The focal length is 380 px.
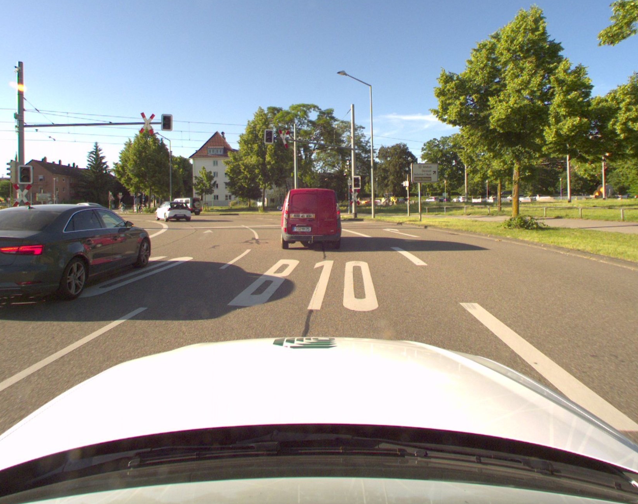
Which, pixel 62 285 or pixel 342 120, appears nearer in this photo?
pixel 62 285

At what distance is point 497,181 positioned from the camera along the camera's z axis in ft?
93.8

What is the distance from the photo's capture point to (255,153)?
1581 inches

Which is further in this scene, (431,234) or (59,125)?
(59,125)

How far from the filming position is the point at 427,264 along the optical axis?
8614 mm

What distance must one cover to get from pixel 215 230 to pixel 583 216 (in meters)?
19.5

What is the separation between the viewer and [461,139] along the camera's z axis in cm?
1867

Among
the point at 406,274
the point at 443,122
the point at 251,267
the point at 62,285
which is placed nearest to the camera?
the point at 62,285

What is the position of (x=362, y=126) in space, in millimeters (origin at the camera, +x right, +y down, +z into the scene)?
(6412, -18851, 55716)

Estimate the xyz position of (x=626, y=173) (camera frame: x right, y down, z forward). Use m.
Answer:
(14.97, -3.87, 18.99)

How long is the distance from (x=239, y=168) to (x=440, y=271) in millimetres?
37508

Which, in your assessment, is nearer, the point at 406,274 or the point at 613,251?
the point at 406,274

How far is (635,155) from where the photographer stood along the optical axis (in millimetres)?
17730

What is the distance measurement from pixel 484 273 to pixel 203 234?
439 inches

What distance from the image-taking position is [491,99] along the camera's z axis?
1485 cm

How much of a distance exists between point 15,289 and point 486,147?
18.5m

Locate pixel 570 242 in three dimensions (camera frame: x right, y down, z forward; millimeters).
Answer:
(7318, -335, 11564)

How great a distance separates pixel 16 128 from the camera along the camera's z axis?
59.8 ft

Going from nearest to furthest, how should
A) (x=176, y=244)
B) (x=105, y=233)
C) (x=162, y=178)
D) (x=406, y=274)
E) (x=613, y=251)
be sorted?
(x=105, y=233)
(x=406, y=274)
(x=613, y=251)
(x=176, y=244)
(x=162, y=178)

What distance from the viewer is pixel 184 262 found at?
8665 millimetres

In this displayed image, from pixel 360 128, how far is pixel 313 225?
49.3 m

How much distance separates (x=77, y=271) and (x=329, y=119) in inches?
1623

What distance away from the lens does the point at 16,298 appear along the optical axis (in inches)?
178
